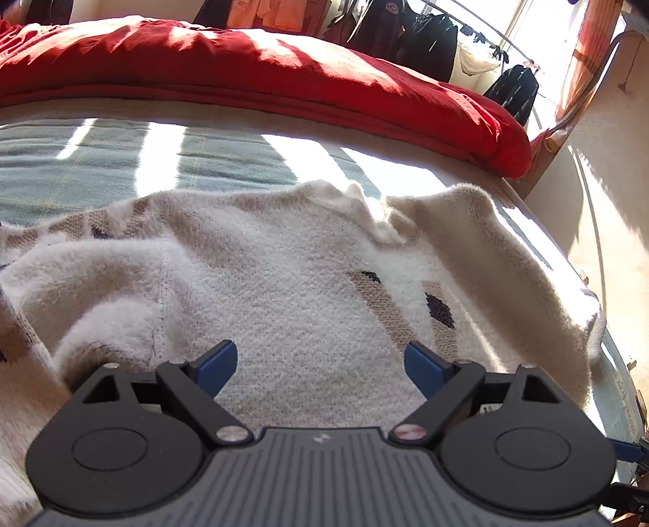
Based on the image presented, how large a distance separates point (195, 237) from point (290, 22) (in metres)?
1.523

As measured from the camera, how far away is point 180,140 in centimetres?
35.7

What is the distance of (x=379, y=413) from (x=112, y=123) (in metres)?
0.503

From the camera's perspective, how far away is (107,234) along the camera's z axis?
0.657 feet

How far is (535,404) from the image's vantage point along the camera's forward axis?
0.197 feet

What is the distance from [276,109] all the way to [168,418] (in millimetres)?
573

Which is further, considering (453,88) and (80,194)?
(453,88)

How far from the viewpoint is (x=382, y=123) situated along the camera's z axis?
1.974 ft

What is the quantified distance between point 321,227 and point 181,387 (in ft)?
0.739

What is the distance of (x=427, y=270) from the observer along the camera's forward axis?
12.04 inches

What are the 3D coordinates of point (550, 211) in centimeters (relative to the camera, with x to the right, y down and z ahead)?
(143.2, -39.5, 147.1)

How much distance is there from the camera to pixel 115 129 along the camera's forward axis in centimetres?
33.0

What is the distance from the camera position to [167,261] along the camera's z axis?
18.9 centimetres

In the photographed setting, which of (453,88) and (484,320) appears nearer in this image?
(484,320)

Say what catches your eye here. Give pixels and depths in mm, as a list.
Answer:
- red duvet (284,77): 487 mm
- white sweater (284,276): 236 mm
- bed (122,170): 277 mm

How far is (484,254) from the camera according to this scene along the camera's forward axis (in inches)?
11.52

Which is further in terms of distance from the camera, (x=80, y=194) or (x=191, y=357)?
(x=80, y=194)

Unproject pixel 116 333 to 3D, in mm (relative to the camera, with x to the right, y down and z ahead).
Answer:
(-104, 30, 126)
